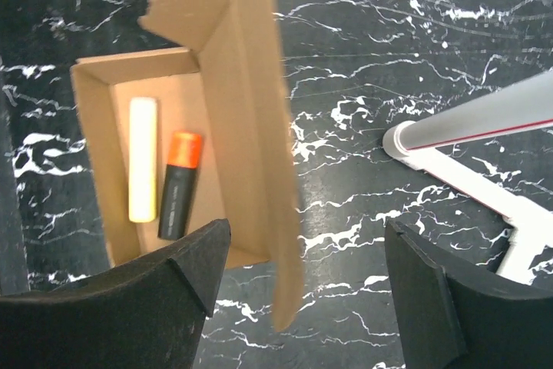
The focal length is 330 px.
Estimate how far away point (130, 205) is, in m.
0.31
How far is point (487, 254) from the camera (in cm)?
38.5
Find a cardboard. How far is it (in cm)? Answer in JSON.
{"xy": [214, 78], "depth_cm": 27.0}
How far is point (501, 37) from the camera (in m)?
0.38
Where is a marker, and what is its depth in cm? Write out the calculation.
Position in the image: (187, 141)
Opposite edges: (168, 239), (188, 132)
Size in pixels = sqrt((188 - 168)**2 + (239 - 132)**2) = 109 px
Actual size ~ 10.3 cm
Depth = focal length * actual size / size in pixels = 330 * 10.3 / 109 = 31.2 cm
